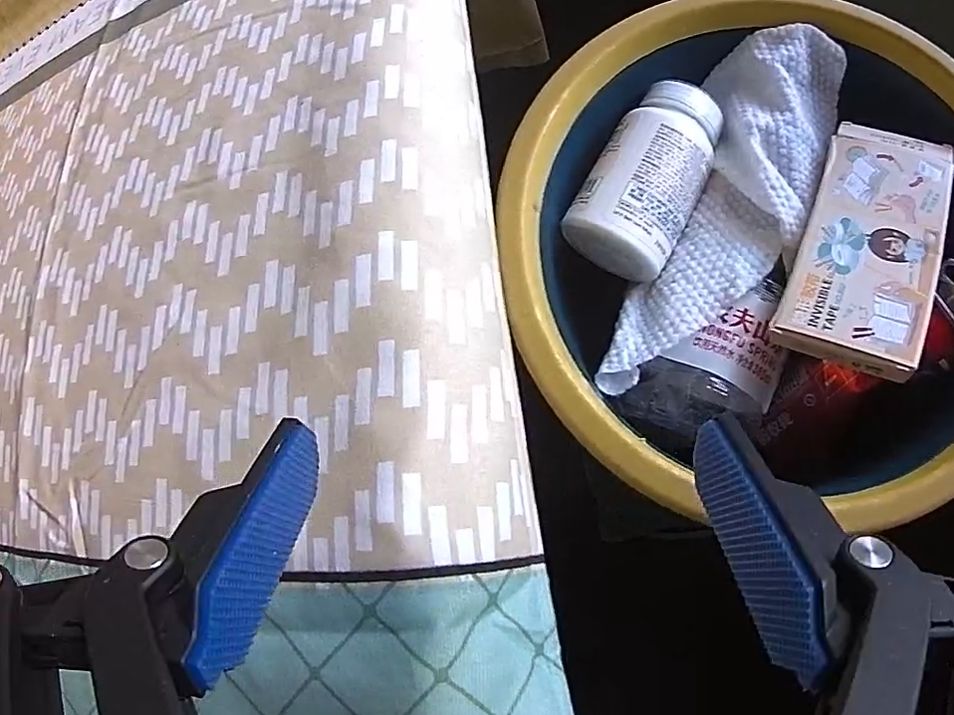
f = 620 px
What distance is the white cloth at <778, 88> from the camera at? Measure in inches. 9.3 in
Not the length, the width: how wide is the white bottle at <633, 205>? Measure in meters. 0.043 m
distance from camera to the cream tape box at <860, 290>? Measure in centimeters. 19.4 cm
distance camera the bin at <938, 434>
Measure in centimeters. 17.8 cm
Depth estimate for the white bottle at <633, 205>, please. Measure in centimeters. 23.3 cm
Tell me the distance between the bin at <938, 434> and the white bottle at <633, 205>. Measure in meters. 0.149 m
